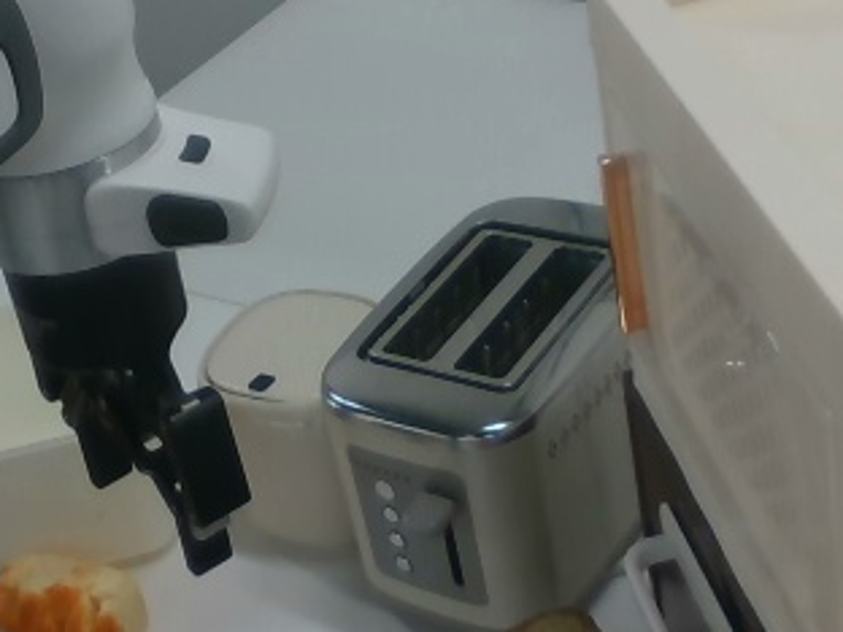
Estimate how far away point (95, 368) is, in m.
0.700
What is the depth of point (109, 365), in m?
0.700
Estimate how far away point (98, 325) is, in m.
0.689
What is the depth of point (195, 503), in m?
0.705
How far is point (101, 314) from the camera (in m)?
0.687
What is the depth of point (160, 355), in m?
0.708
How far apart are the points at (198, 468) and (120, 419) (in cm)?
4.8
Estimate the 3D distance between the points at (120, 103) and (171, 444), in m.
0.148
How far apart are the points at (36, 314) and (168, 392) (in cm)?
6.6
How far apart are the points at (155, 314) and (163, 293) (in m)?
0.010
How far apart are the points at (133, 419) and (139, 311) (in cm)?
5.9
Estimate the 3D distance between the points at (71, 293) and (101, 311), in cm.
1.5
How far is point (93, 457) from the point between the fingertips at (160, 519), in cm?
4.8
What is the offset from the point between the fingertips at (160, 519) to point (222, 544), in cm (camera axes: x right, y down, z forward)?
3.1, 0.4, -5.0
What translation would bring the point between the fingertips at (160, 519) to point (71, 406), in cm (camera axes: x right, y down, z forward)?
-4.1, -5.6, -2.0
